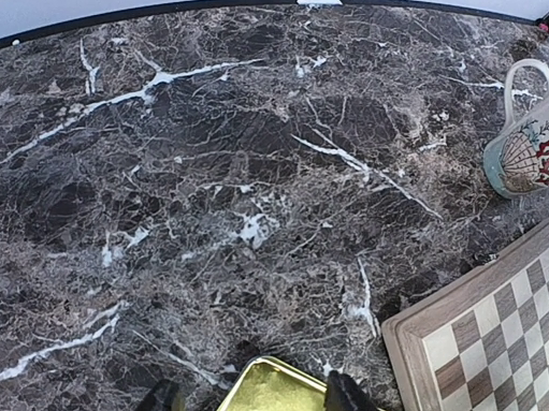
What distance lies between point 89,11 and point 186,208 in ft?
0.824

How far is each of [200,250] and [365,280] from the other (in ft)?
0.466

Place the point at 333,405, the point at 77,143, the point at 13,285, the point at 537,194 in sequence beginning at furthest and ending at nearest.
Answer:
the point at 537,194, the point at 77,143, the point at 13,285, the point at 333,405

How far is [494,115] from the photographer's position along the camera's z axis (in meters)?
0.417

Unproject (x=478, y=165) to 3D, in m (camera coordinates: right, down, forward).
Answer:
(0.237, -0.044, 0.382)

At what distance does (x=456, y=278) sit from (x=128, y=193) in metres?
0.313

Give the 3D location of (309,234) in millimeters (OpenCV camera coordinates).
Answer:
(30, 24, 307)

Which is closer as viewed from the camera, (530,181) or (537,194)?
(530,181)

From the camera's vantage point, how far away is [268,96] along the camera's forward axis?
33.7 centimetres

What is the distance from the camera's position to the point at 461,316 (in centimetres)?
28.7

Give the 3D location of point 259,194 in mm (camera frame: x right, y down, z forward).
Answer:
(-13, -9, 307)

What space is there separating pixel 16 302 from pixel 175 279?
13.2 cm

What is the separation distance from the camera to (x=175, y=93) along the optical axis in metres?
0.315

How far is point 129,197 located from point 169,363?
13.3cm

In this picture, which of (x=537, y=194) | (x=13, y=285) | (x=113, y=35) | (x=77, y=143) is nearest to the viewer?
(x=13, y=285)

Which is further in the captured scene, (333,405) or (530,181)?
(530,181)

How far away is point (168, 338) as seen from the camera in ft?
0.843

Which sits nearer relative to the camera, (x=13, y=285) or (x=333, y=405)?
(x=333, y=405)

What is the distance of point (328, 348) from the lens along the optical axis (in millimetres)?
284

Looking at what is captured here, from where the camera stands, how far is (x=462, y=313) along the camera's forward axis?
11.34 inches

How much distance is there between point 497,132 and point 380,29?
7.77 inches

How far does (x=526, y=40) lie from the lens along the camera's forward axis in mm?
515

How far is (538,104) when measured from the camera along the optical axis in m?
0.302
